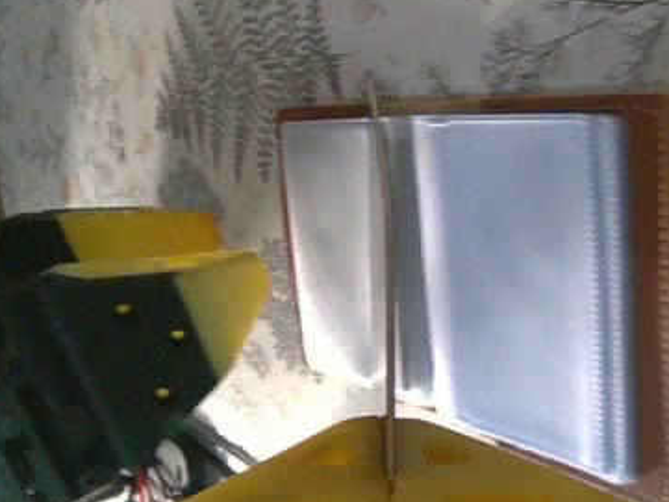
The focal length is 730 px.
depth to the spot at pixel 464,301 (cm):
21.3
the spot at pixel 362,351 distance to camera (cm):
25.6
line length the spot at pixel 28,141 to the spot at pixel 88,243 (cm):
31.0
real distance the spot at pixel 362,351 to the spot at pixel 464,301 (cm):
5.5
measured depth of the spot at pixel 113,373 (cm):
20.7
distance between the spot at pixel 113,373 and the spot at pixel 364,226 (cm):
8.9
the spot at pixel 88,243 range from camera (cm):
29.2
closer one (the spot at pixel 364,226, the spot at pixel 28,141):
spot at pixel 364,226
